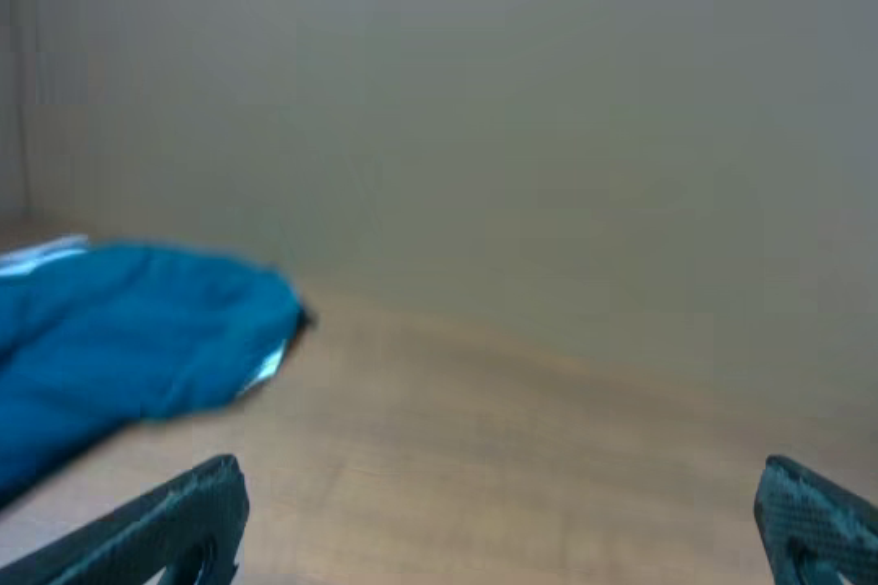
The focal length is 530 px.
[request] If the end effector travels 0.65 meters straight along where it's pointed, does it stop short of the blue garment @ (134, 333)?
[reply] no
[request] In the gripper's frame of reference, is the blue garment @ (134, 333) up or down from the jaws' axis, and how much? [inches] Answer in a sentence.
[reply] In the tool frame, the vertical correction needed to align with the blue garment @ (134, 333) is 4.8 inches down.
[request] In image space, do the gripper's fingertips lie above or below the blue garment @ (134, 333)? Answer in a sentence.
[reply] In the camera image, the gripper's fingertips are below the blue garment @ (134, 333).
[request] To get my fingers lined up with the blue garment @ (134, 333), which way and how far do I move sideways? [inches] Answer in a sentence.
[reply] The left/right gap between the gripper fingers and the blue garment @ (134, 333) measures 10.7 inches to the left.
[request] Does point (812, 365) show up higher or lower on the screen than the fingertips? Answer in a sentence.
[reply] In the picture, point (812, 365) appears higher than the fingertips.
